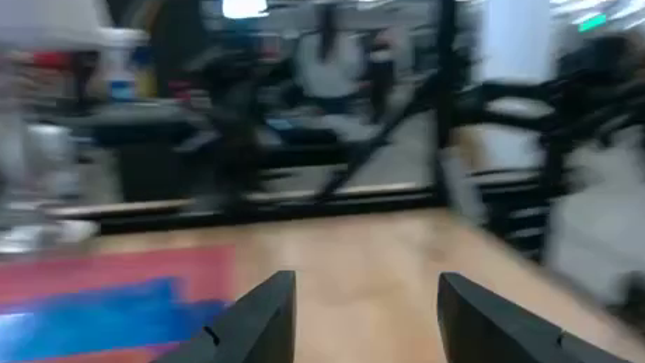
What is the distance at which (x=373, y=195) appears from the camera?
2.704ft

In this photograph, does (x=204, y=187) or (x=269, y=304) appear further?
(x=204, y=187)

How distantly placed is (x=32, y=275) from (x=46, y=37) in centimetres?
27.3

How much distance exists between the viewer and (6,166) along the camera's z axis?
588 mm

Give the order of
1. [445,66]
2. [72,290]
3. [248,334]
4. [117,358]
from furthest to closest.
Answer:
[445,66] > [72,290] > [117,358] > [248,334]

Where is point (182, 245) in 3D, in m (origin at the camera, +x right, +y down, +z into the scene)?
(-0.201, 0.093, 0.651)

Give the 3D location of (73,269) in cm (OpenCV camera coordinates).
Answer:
(-30.4, 10.8, 55.0)

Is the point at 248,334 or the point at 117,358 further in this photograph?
the point at 117,358

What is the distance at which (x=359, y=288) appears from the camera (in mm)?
533

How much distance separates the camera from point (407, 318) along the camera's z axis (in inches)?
18.36

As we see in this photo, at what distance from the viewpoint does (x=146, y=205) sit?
742 mm

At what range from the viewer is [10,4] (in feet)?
1.58

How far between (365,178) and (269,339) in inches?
31.15

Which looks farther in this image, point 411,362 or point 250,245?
point 250,245

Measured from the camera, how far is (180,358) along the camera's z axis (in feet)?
0.21

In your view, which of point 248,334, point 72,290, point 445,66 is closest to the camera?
point 248,334

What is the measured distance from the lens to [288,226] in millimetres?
736

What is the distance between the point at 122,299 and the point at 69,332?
76 mm

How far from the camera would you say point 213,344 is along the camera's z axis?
6.7cm

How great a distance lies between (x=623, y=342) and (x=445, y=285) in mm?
419

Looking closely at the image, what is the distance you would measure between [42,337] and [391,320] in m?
0.33

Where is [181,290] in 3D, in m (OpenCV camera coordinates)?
(-0.159, 0.124, 0.507)
